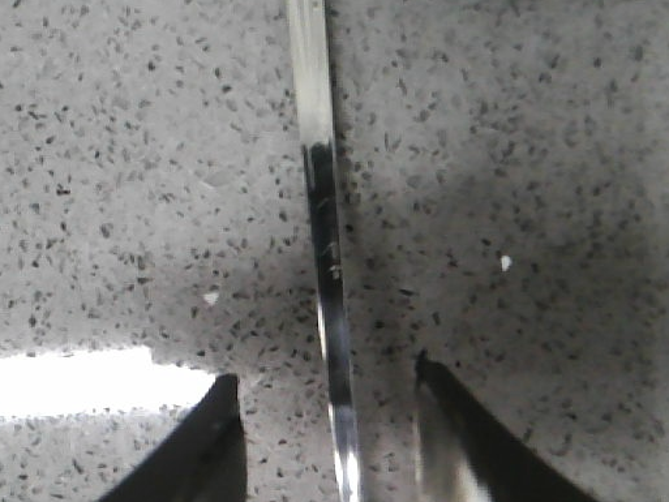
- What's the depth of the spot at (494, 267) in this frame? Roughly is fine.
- 157 millimeters
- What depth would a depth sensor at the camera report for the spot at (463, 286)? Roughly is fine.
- 158 millimeters
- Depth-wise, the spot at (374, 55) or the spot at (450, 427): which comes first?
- the spot at (450, 427)
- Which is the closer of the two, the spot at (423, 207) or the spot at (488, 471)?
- the spot at (488, 471)
